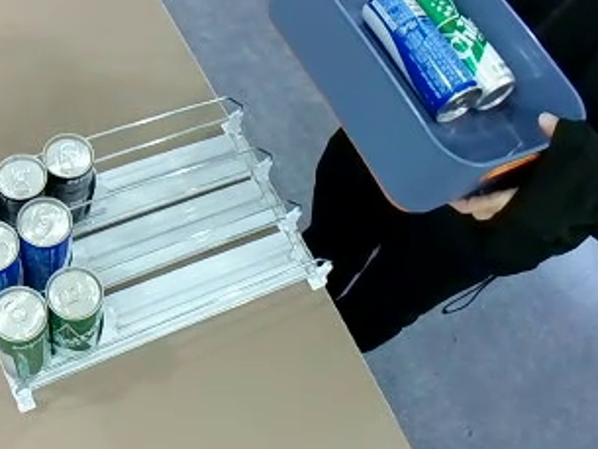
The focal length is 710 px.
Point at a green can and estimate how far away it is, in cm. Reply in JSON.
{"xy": [16, 312], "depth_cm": 59.8}
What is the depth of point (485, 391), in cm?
186.4
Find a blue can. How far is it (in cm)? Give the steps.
Location: (44, 224)
Edge pixels: (20, 245), (71, 245)
Size in the image = 71 - 20 = 51 px
Physical size ~ 4.8 cm
Distance from the camera = focal length * physical size / size in the image = 710 * 4.8 / 51 = 66.8 cm
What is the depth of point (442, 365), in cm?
186.2
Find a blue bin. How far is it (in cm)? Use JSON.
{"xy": [426, 165], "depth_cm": 53.9}
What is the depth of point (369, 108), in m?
0.565
